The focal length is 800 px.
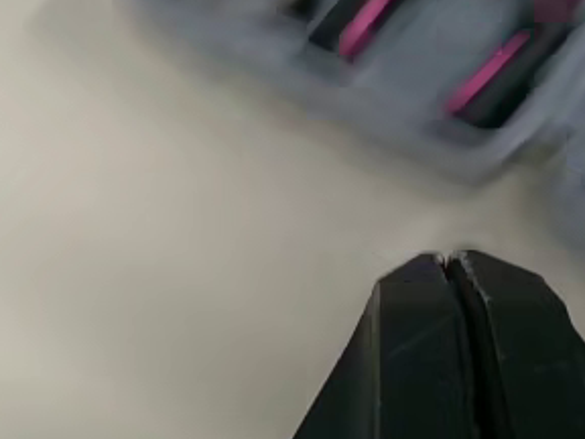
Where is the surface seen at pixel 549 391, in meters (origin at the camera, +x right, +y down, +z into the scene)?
(0.021, 0.014, 0.064)

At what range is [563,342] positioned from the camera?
7.0cm

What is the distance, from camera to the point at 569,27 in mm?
210

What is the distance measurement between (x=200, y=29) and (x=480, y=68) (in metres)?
0.074

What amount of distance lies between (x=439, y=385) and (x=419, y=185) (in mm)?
130

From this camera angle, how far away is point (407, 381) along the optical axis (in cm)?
6.7

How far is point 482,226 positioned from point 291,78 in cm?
6.2

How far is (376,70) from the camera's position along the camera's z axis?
203 mm

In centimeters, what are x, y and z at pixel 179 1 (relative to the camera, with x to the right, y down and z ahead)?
(-2.9, -5.7, 21.4)

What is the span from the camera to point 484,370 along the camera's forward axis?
0.225 feet

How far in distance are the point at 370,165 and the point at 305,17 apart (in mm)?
45

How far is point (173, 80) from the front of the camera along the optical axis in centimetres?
20.9

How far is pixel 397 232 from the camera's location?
0.611ft

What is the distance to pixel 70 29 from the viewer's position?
0.715 feet

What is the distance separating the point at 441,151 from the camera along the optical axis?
19.2 centimetres

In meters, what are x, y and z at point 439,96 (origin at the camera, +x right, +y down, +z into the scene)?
(0.036, -0.031, 0.196)
